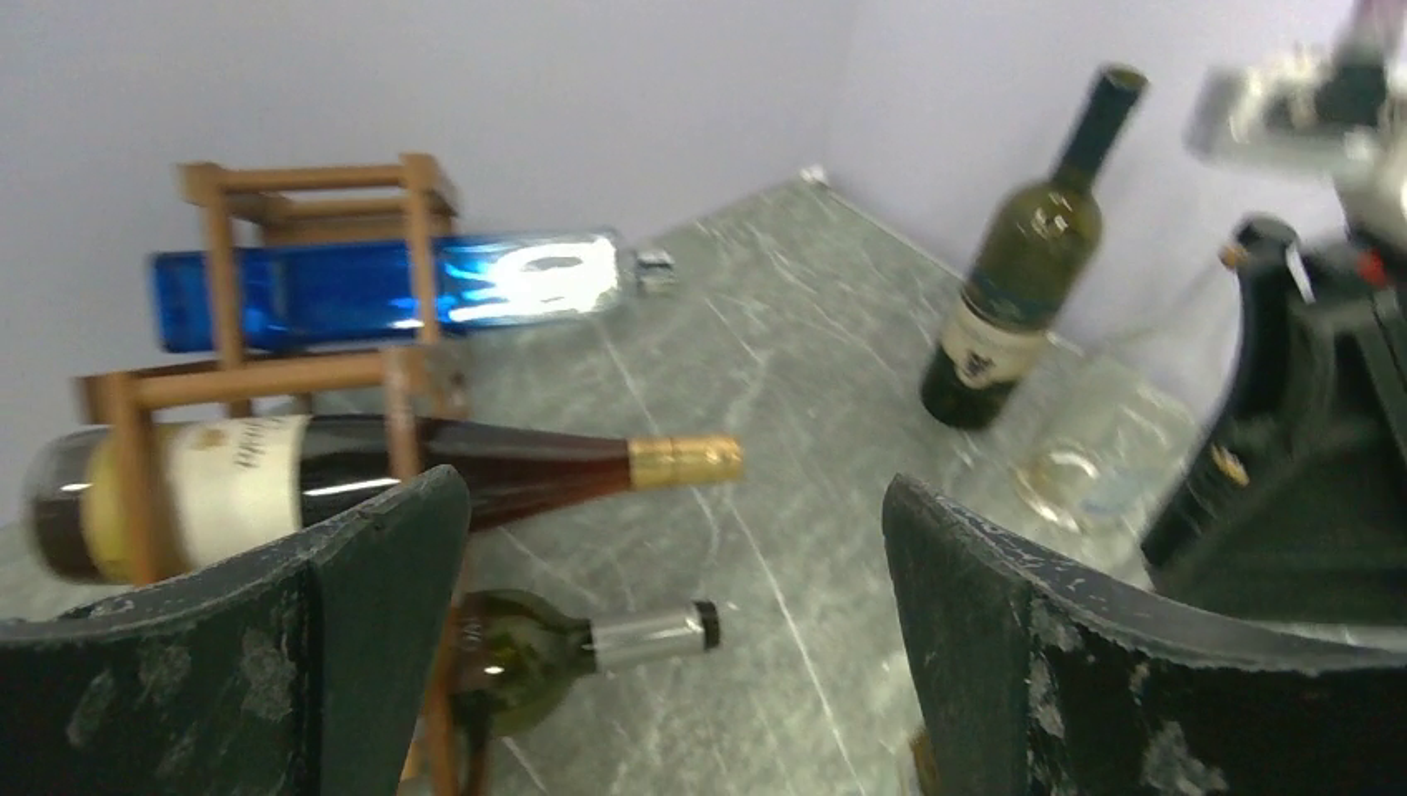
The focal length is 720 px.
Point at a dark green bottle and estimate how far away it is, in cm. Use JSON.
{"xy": [1047, 224], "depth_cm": 47.5}
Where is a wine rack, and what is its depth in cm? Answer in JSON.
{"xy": [236, 194], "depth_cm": 39.0}
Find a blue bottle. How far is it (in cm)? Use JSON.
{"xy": [329, 289], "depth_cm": 43.6}
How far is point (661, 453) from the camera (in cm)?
38.8
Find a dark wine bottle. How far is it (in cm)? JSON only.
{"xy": [266, 473], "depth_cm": 31.9}
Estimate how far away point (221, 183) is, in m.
0.38
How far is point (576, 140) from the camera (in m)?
0.63
